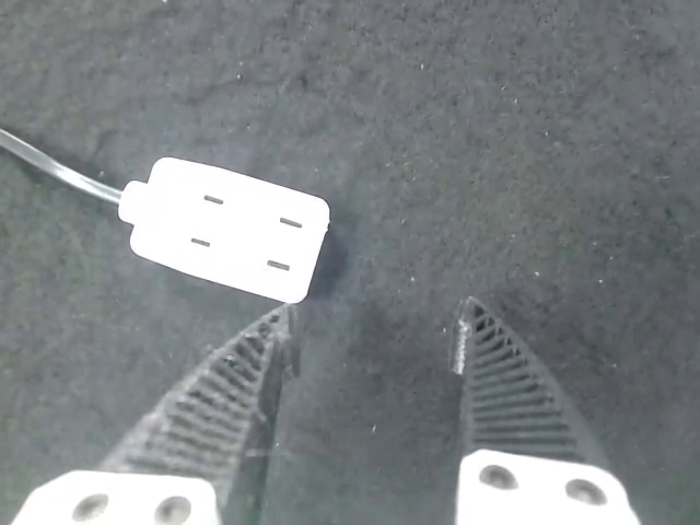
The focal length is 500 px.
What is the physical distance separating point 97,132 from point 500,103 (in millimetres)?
127

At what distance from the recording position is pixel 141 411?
145 millimetres

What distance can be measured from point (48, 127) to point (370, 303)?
0.112 metres

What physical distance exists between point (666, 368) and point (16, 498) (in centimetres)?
19.8

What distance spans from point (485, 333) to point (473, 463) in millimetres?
44

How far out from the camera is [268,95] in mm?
157

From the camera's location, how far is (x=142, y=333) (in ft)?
0.484

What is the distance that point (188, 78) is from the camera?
6.14 inches

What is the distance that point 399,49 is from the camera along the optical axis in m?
0.161

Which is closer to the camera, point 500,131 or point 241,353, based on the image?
point 241,353

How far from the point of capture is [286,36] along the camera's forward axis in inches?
6.27

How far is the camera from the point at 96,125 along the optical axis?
153 millimetres

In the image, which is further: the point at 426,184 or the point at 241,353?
the point at 426,184

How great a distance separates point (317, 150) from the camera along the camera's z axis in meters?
0.156

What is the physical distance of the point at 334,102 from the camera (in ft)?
0.518

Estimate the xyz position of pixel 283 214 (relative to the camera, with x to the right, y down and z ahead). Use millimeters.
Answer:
(-17, -11, 136)

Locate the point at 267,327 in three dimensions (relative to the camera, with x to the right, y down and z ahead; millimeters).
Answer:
(-19, 18, 123)

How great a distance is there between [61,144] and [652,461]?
205 mm

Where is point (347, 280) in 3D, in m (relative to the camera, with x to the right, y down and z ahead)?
(0.001, 0.008, 0.152)

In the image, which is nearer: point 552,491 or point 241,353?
point 552,491

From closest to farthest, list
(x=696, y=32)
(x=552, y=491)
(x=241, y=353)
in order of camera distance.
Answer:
(x=552, y=491) → (x=241, y=353) → (x=696, y=32)

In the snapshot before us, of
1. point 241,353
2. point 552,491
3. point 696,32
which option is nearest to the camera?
point 552,491
